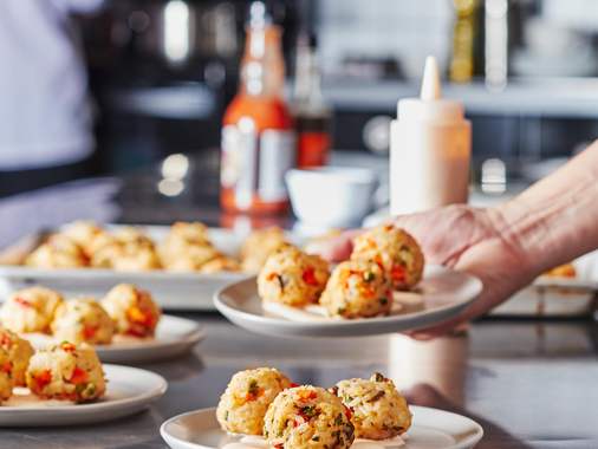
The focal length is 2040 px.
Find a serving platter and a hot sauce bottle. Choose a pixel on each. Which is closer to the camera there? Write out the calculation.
Serving platter: at (304, 323), depth ≈ 129.2 cm
Hot sauce bottle: at (310, 108), depth ≈ 224.2 cm
Compare the depths: 129.2 < 224.2
Closer: serving platter
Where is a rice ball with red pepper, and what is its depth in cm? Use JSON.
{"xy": [375, 407], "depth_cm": 119.4}
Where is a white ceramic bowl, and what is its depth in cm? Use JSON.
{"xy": [331, 195], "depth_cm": 201.9}
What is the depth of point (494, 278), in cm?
152.5
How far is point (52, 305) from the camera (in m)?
1.45
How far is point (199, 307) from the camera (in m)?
1.64
